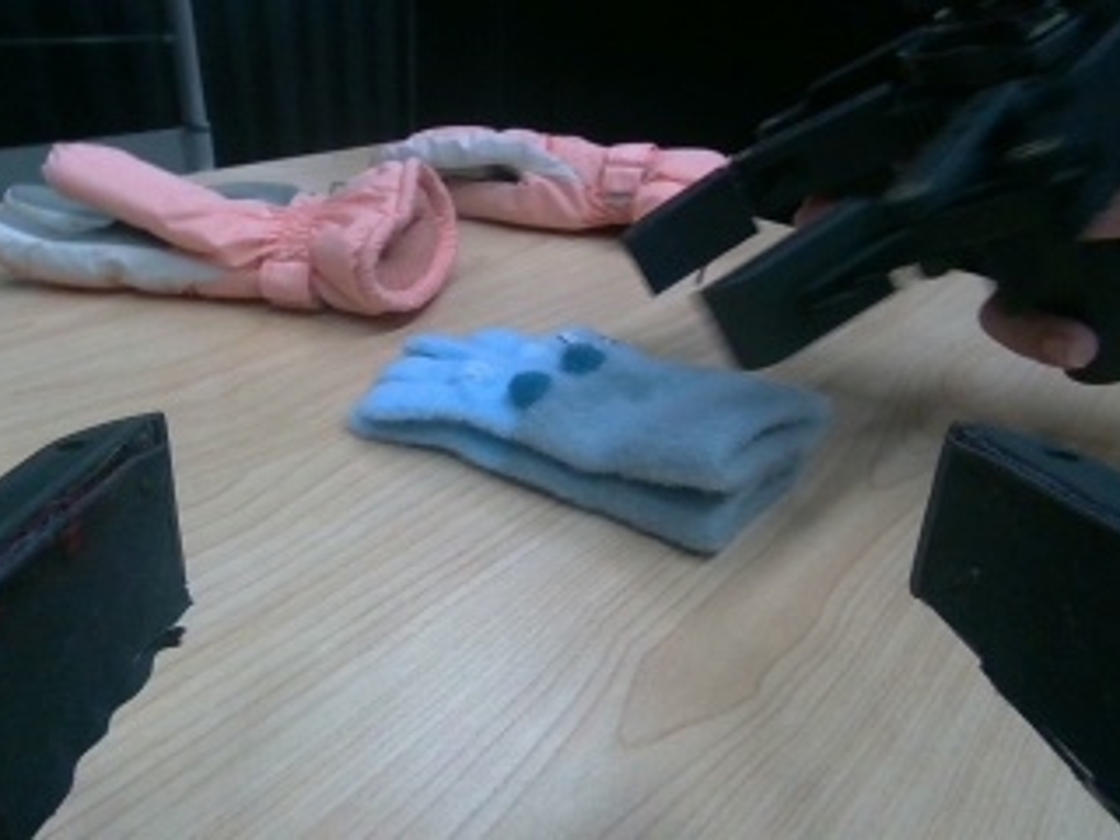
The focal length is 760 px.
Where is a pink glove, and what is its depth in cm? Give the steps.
Location: (530, 180)
Opposite edges: (543, 224), (553, 137)
Size in pixels = sqrt((553 - 543)^2 + (224 - 137)^2) = 88 px
Real size: about 4.9 cm
Distance from the camera = focal length * real size / size in pixels = 760 * 4.9 / 88 = 42.3 cm
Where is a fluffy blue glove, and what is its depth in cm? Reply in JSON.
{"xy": [663, 442], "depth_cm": 19.7}
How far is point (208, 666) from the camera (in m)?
0.163
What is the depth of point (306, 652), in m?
0.168
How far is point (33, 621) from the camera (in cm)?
6.1
